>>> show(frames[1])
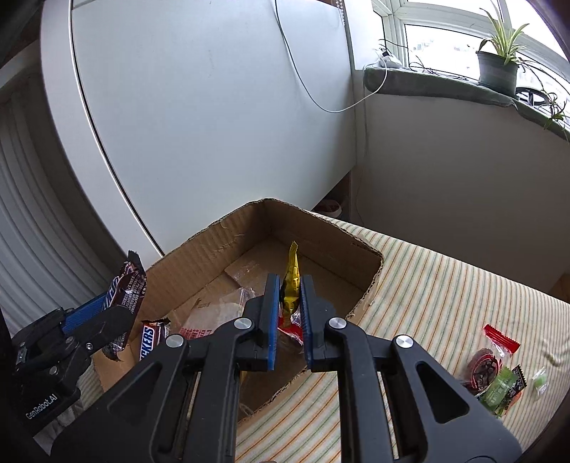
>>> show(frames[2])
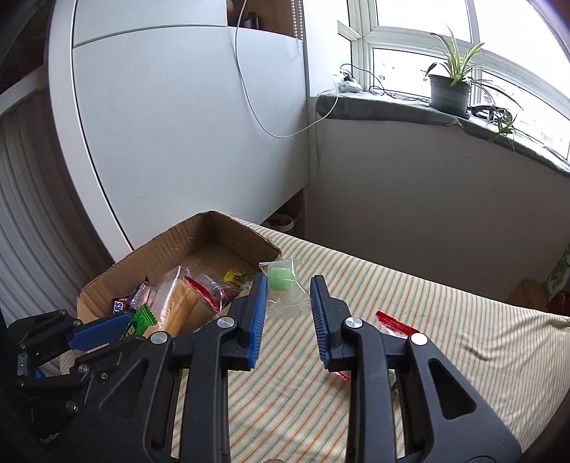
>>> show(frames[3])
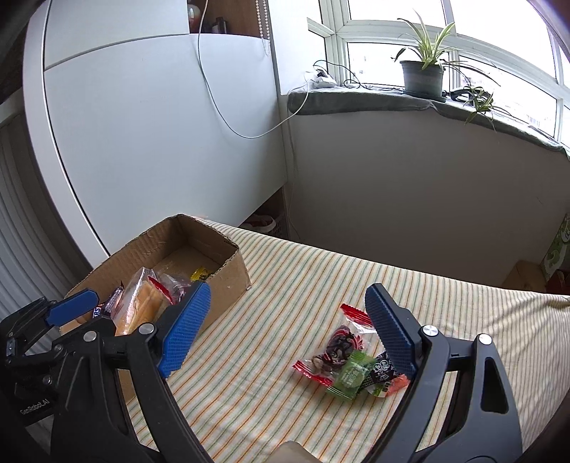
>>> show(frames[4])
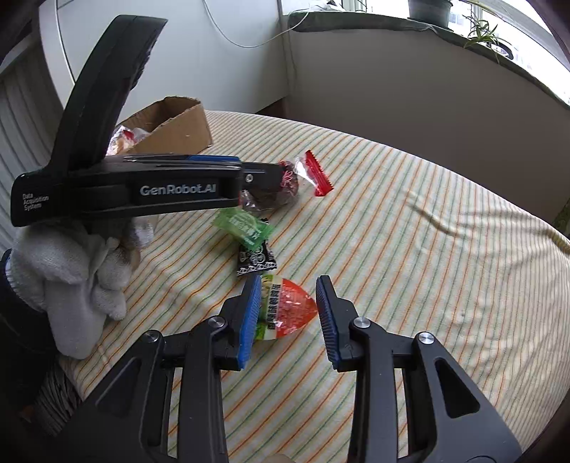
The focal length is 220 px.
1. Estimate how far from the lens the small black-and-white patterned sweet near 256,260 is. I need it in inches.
6.0 in
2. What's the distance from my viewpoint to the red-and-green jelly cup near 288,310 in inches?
4.8 in
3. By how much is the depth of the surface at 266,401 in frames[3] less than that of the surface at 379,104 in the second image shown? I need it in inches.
14.3 in
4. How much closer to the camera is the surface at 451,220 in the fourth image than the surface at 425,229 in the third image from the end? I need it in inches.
18.2 in
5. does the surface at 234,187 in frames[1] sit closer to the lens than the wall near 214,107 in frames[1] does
No
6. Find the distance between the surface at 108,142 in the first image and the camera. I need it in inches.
6.5 in
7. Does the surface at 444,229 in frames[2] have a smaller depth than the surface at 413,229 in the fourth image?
No
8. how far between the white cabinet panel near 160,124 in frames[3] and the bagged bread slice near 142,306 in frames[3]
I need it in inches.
12.7 in
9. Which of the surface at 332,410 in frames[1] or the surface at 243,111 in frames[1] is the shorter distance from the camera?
The surface at 332,410 in frames[1]
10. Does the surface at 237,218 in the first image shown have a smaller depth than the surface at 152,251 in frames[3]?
Yes
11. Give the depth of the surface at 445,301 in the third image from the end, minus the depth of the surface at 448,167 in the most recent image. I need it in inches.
-12.1 in
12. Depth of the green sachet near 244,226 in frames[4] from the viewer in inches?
6.3 in
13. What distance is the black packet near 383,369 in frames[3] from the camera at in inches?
5.7 in
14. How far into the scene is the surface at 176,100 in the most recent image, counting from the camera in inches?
11.1 in
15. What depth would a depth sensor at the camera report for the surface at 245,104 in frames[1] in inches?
11.6 in
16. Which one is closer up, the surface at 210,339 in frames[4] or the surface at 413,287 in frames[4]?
The surface at 210,339 in frames[4]
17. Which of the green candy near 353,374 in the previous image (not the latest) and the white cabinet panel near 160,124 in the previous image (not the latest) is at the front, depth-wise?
The green candy
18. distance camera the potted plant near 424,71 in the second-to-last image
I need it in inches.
16.1 in
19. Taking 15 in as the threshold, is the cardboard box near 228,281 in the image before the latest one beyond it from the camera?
No
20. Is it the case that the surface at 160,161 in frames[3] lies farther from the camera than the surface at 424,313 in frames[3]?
Yes
